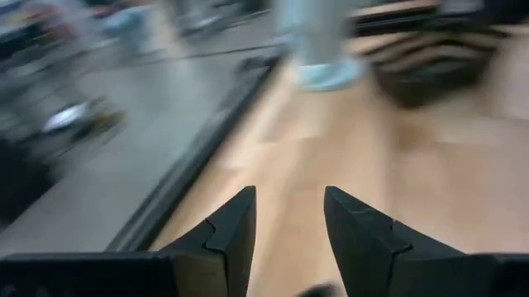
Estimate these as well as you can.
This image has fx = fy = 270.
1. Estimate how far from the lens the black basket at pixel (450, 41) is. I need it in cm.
approx. 38.8 cm
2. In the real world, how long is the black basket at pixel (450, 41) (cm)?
approx. 18.3 cm
